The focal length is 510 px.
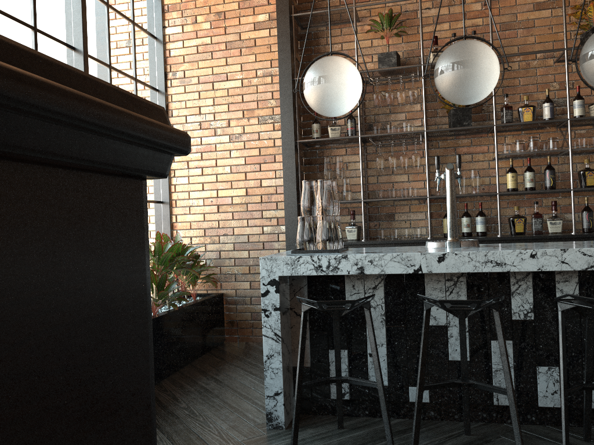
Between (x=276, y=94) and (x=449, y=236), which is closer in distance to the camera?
(x=449, y=236)

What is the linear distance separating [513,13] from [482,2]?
0.95ft

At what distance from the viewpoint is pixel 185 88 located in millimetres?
4906

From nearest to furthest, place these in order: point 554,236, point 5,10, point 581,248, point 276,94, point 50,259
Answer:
point 50,259, point 581,248, point 5,10, point 554,236, point 276,94

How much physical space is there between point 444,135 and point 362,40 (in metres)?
1.20

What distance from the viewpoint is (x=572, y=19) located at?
4.49 m

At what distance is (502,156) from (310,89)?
2.39 metres

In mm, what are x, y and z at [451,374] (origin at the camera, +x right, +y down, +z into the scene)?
(799, 790, 2669)

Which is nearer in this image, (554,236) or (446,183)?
(446,183)

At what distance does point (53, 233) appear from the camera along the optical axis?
0.99ft

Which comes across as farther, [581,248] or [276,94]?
[276,94]

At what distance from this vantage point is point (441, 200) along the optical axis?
4.73 metres

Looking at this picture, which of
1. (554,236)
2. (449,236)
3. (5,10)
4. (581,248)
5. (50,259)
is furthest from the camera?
(554,236)

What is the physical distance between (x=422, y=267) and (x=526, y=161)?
103 inches

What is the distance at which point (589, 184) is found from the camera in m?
4.23

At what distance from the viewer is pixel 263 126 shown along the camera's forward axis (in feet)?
15.5

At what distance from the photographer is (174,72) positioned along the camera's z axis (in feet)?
16.1

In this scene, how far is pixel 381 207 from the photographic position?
4862 mm

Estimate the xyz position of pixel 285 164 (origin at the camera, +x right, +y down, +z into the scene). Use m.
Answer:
(-0.10, -0.53, 4.65)

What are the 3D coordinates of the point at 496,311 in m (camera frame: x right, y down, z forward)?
(0.88, 0.39, 2.27)

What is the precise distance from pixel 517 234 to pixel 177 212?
306 cm

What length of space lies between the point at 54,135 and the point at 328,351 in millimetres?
2675

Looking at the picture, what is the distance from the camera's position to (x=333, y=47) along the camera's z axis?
497 centimetres
